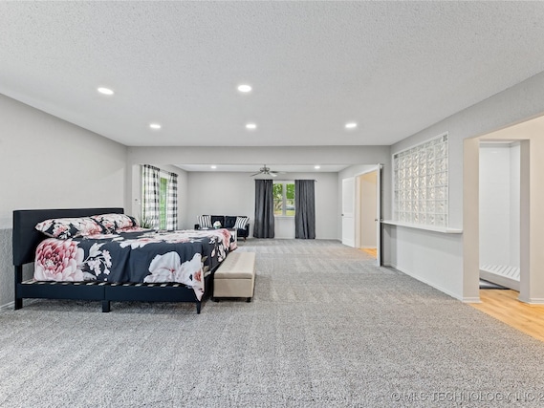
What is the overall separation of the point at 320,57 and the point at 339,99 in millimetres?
969

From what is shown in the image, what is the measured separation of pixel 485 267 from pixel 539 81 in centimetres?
313

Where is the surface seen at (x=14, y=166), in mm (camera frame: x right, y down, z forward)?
(-2966, -431, 3079)

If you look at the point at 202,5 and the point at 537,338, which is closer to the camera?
the point at 202,5

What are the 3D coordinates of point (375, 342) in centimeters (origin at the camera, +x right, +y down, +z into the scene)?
(87, 117, 240)

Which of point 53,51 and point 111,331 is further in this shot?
point 111,331

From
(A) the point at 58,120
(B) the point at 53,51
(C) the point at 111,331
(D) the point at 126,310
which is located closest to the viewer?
(B) the point at 53,51

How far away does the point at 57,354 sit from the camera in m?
2.08

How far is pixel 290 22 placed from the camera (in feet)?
5.73

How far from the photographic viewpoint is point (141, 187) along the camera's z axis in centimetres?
591

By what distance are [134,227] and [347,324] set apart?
367cm

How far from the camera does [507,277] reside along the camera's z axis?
13.9 ft

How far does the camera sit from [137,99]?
3021mm

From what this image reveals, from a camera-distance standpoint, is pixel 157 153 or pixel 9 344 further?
pixel 157 153

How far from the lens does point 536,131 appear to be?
3.56 metres

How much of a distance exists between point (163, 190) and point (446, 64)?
6869 mm

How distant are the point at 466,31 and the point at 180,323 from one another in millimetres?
3278

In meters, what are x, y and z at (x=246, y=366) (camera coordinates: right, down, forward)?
(-0.19, 1.17, 2.00)

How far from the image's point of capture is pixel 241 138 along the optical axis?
15.6 feet

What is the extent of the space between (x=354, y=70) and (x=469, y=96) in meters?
1.56

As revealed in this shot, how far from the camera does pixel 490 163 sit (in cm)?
452

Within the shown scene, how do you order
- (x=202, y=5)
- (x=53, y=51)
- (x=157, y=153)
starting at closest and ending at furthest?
1. (x=202, y=5)
2. (x=53, y=51)
3. (x=157, y=153)

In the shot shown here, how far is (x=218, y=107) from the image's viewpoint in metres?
3.26
